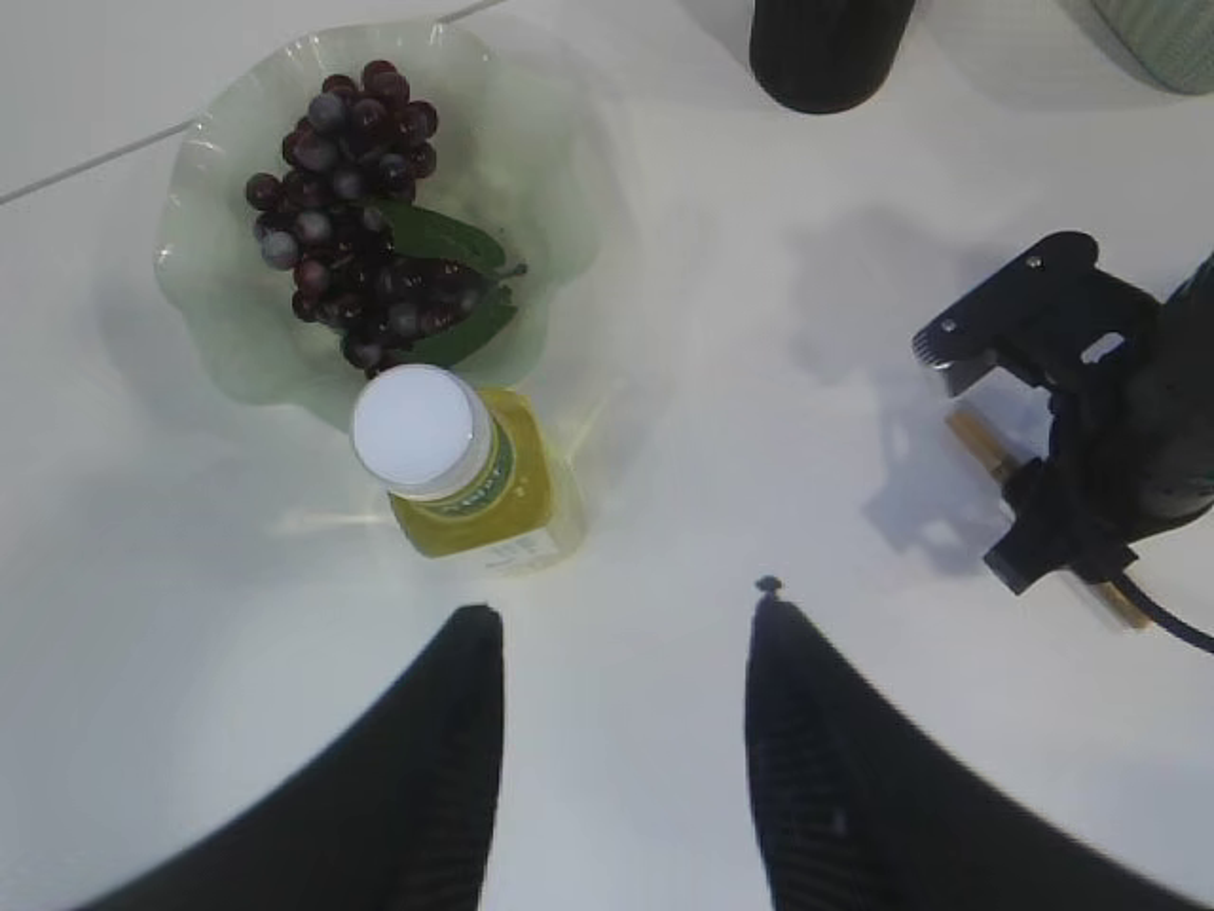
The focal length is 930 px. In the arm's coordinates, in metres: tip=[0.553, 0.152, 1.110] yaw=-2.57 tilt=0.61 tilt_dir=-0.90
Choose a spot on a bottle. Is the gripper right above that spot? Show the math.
Bottle: at (478, 492)
Where the gripper would land: (663, 654)
Error right in the picture ≈ -0.059 m
Error up in the picture ≈ 0.053 m
Picture right, in the arm's axes = (cos(yaw), sin(yaw)) = (cos(-2.57), sin(-2.57)) = (-0.841, -0.541)
Picture up, in the arm's axes = (-sin(yaw), cos(yaw)) = (0.541, -0.841)
Move = error right × picture right + error up × picture up = -0.059 × (-0.841, -0.541) + 0.053 × (0.541, -0.841) = (0.078, -0.013) m
Target = tip + move = (0.553, 0.152) + (0.078, -0.013) = (0.631, 0.139) m
Distance to move = √(0.078² + (-0.013)²) = 0.079 m
Lined up (within 0.02 m)? 0.079 ≥ 0.02, so no
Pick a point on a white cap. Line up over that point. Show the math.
White cap: at (420, 427)
Where the gripper would land: (663, 654)
Error right in the picture ≈ -0.070 m
Error up in the picture ≈ 0.067 m
Picture right, in the arm's axes = (cos(yaw), sin(yaw)) = (cos(-2.57), sin(-2.57)) = (-0.841, -0.541)
Picture up, in the arm's axes = (-sin(yaw), cos(yaw)) = (0.541, -0.841)
Move = error right × picture right + error up × picture up = -0.070 × (-0.841, -0.541) + 0.067 × (0.541, -0.841) = (0.095, -0.018) m
Target = tip + move = (0.553, 0.152) + (0.095, -0.018) = (0.648, 0.134) m
Distance to move = √(0.095² + (-0.018)²) = 0.097 m
Lined up before the move (within 0.02 m)? 0.097 ≥ 0.02, so no
